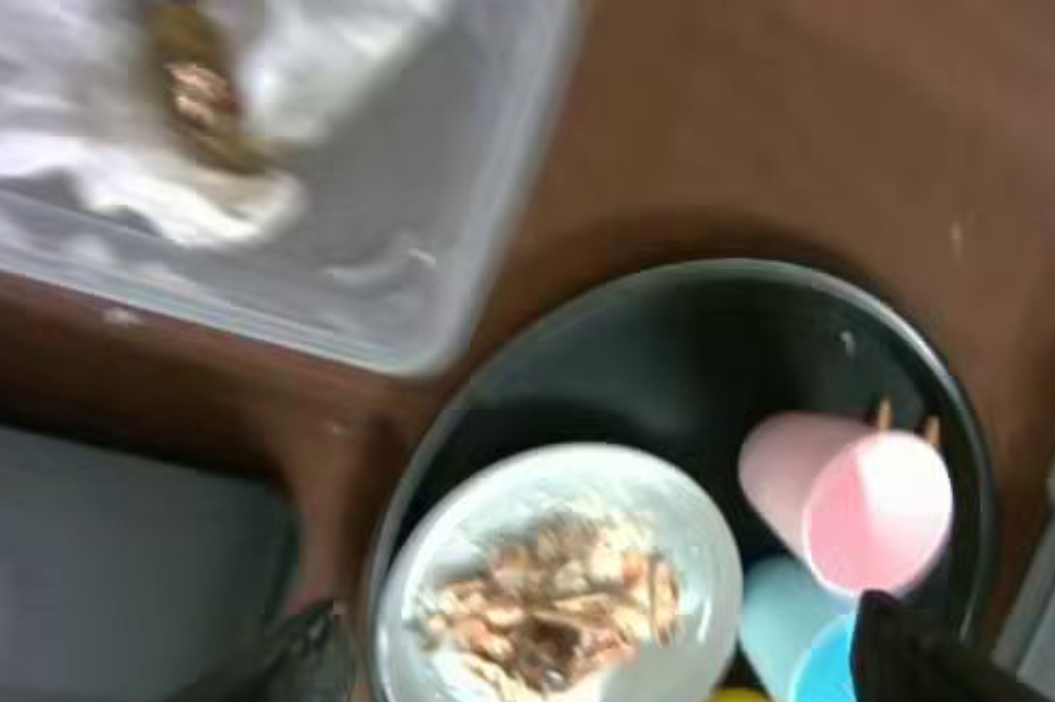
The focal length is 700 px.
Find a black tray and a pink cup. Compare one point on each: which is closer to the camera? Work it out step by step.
Black tray: pixel (703, 344), depth ≈ 36.5 cm
Pink cup: pixel (846, 483), depth ≈ 30.4 cm
Compare the depths: 30.4 < 36.5
Closer to the camera: pink cup
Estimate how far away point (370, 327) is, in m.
0.317
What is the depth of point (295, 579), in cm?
32.8
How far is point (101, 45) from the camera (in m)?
0.248
